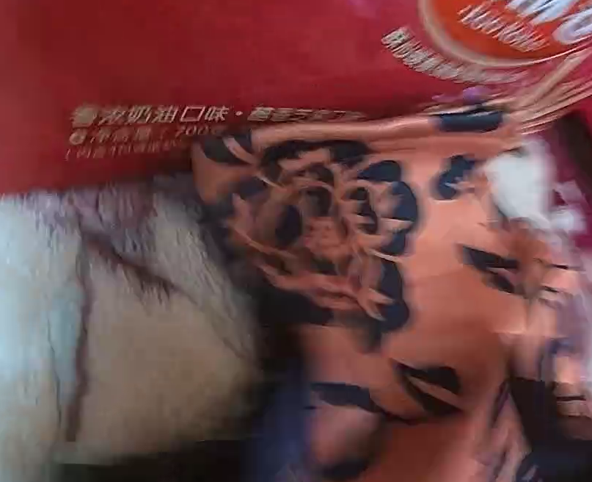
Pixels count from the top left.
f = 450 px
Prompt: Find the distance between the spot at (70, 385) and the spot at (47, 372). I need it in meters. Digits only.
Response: 0.010

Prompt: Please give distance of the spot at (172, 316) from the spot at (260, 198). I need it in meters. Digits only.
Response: 0.056

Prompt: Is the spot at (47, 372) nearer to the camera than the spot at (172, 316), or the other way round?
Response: spot at (47, 372)

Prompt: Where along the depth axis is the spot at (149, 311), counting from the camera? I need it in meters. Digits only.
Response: 0.163

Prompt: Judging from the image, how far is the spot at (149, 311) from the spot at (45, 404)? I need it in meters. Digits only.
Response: 0.055

